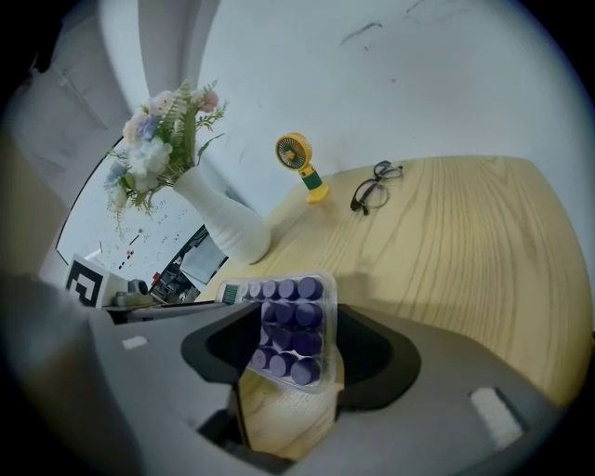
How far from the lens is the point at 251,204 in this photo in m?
0.992

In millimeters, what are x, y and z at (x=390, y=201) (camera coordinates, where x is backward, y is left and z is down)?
(-173, -127, -47)

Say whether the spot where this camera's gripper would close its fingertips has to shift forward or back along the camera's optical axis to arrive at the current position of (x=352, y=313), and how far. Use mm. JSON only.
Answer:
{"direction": "back", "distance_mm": 34}

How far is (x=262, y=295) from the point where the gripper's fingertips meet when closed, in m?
0.025

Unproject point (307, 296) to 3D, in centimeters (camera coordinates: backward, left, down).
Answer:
(-9.4, -0.6, 4.3)

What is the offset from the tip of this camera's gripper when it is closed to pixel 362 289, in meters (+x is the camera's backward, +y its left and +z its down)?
(-0.014, -0.066, -0.001)

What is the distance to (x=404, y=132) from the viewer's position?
179 millimetres

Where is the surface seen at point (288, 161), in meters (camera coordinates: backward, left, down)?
(-0.273, 0.022, -0.154)

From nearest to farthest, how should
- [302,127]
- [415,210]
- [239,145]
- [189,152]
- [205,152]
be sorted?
1. [415,210]
2. [189,152]
3. [302,127]
4. [239,145]
5. [205,152]

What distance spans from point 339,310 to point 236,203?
8.93 inches

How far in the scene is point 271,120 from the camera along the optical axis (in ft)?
1.072

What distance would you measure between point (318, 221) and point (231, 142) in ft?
1.903

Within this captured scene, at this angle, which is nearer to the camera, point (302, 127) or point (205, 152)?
point (302, 127)

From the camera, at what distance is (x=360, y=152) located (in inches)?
10.53

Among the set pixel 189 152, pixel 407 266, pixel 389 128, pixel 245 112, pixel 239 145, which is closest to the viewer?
pixel 407 266

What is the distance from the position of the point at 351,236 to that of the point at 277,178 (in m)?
0.456

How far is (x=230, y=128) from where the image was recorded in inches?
17.48

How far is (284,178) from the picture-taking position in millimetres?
512

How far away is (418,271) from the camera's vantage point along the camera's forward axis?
99 millimetres

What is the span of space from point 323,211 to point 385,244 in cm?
13.6

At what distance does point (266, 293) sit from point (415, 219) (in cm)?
17.3

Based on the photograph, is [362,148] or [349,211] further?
[362,148]

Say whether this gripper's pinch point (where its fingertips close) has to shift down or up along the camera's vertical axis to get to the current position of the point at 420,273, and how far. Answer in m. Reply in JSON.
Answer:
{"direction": "up", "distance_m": 0.019}

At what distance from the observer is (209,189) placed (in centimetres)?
20.3

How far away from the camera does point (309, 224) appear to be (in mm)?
251

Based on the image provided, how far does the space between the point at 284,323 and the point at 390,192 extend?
0.215m
